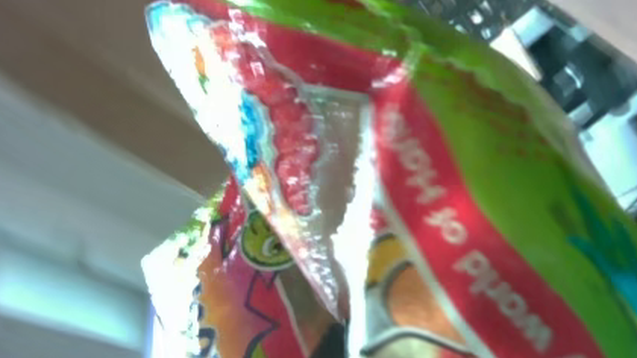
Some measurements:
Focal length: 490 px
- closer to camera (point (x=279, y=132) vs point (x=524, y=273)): point (x=524, y=273)
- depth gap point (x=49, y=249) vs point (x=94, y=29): 128.5 centimetres
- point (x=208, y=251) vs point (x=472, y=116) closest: point (x=472, y=116)
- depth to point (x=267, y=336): 11.3 centimetres
